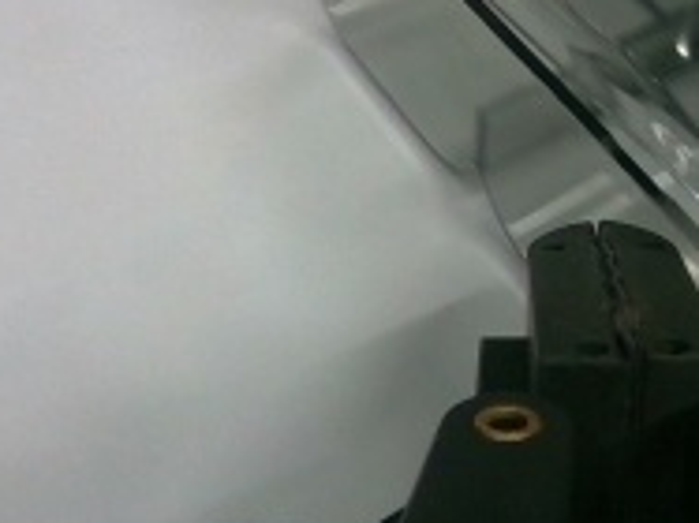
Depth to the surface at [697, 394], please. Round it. 7 centimeters
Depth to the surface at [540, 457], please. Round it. 6 centimeters
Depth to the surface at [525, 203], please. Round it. 14 centimeters
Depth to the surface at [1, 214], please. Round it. 15 centimeters
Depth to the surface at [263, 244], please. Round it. 14 centimeters
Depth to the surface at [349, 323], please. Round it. 13 centimeters
